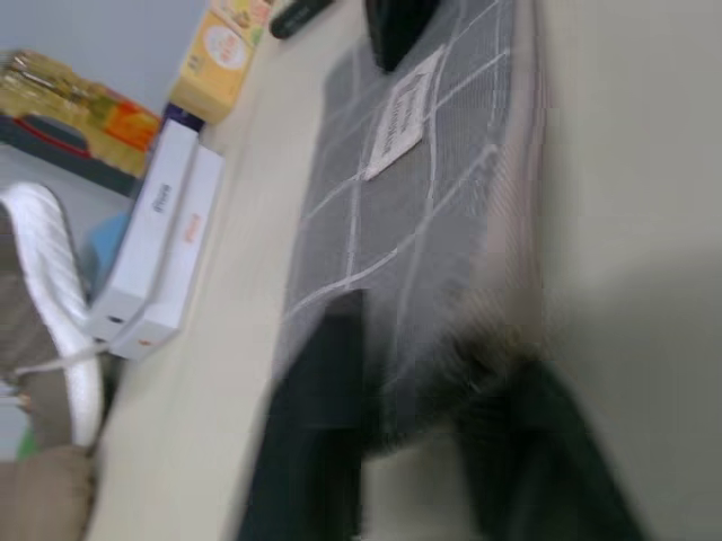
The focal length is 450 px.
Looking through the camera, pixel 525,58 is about eleven centimetres away.
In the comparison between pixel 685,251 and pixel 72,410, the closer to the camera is pixel 685,251.
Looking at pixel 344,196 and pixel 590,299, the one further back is pixel 344,196.
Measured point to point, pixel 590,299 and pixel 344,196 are nine centimetres apart.
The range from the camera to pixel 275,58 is forty-one centimetres.
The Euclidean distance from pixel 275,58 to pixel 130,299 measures twenty-five centimetres.
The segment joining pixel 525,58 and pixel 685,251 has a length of six centimetres.
